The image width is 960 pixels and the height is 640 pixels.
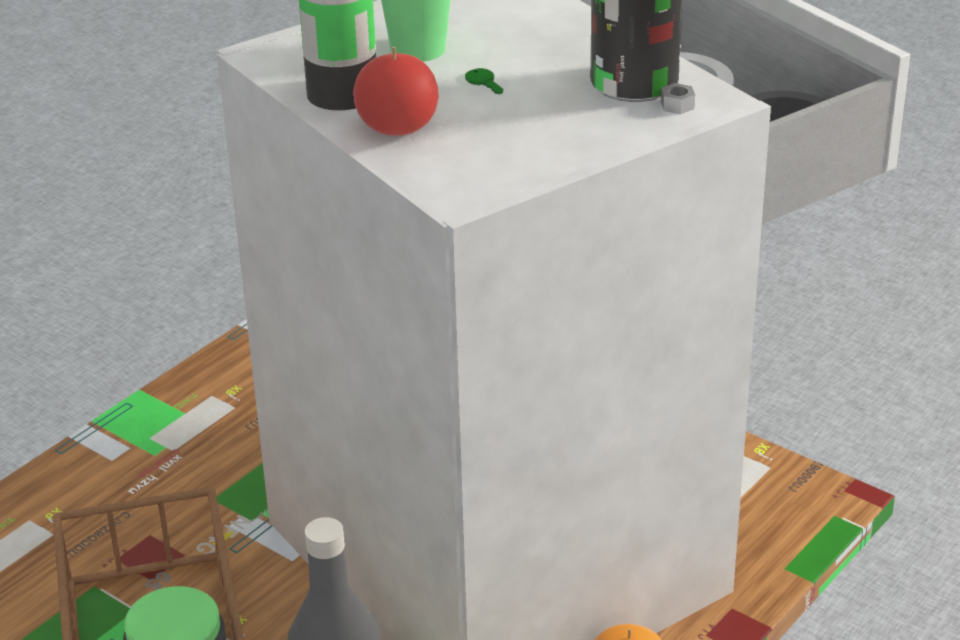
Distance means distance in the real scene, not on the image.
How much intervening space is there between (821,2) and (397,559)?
11.541 ft

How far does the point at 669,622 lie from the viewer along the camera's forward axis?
1785 millimetres

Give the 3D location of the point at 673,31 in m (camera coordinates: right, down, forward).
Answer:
(0.157, -0.234, 1.503)

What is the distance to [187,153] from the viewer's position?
4.295 meters

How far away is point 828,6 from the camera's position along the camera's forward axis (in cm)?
486.4

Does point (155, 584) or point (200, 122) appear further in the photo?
point (200, 122)

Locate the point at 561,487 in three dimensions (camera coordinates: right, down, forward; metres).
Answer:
(0.070, 0.144, 1.591)

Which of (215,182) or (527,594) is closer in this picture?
(527,594)

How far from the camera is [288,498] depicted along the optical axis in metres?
1.853

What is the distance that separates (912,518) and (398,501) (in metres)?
1.781

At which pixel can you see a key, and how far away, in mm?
[483, 79], 1561 mm

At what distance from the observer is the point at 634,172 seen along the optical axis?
1459 millimetres

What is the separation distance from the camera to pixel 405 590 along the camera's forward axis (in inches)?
66.22

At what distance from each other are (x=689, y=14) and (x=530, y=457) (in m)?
0.530

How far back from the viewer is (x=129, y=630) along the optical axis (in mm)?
1610

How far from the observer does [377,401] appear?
1.588 m

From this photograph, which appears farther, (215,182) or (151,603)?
(215,182)

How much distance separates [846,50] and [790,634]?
150.9 cm
